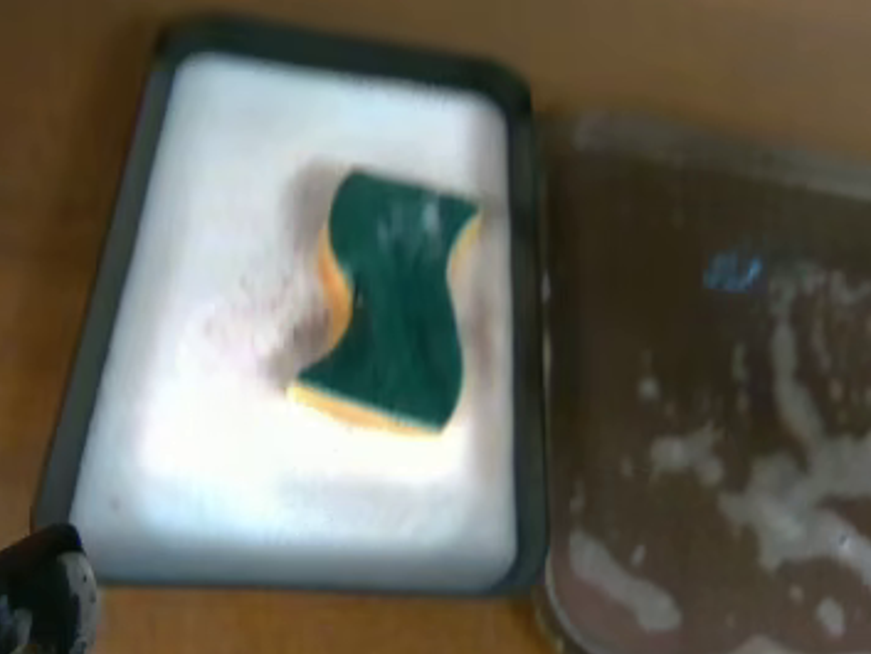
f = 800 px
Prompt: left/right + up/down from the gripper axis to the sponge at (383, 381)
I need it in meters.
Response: left: 0.046 m / down: 0.112 m

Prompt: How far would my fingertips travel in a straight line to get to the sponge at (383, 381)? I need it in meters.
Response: roughly 0.242 m

